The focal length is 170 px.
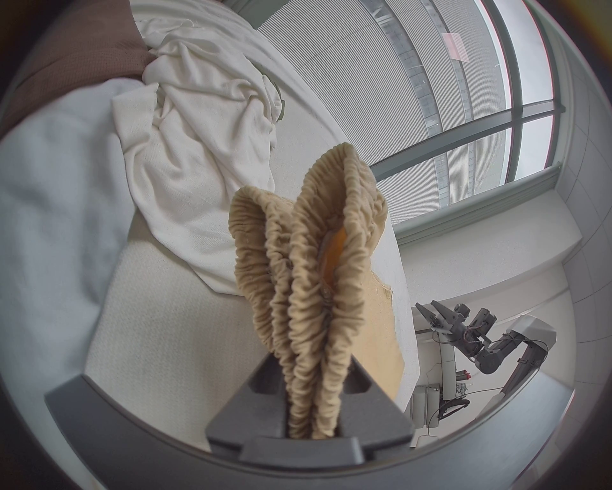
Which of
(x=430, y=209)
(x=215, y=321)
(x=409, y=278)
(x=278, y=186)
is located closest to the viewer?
(x=215, y=321)

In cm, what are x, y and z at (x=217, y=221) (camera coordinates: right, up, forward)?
(-6.2, 1.6, 10.7)

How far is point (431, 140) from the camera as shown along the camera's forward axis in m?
0.983

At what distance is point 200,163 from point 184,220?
3.9 centimetres

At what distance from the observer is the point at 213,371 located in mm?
78

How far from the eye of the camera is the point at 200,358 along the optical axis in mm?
76

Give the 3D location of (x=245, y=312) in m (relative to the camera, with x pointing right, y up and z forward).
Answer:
(-0.044, -0.049, 0.112)

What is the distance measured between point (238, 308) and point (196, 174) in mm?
95

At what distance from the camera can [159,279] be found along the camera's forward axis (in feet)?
0.241

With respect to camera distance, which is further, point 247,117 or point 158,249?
point 247,117

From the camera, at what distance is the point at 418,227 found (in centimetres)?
155.7

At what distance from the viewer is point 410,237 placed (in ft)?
5.590

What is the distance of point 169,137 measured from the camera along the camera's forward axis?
7.0 cm

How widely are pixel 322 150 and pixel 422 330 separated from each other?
2.494m

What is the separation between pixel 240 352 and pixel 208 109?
0.573ft

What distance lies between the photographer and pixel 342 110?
91.9 centimetres

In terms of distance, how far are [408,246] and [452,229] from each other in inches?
22.38

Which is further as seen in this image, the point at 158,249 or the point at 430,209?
the point at 430,209

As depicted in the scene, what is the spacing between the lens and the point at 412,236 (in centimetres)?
168.5

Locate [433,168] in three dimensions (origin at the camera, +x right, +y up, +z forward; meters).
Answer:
(1.114, 0.667, 1.121)

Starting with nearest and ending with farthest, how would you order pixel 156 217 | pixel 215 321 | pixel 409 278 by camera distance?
pixel 156 217
pixel 215 321
pixel 409 278

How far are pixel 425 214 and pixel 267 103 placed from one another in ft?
6.248

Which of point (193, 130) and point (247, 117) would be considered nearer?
point (193, 130)
